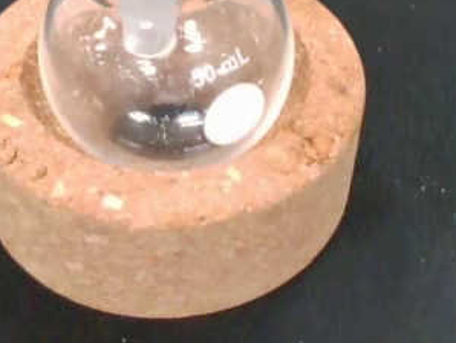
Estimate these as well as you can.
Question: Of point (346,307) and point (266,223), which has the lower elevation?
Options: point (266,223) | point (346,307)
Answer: point (346,307)

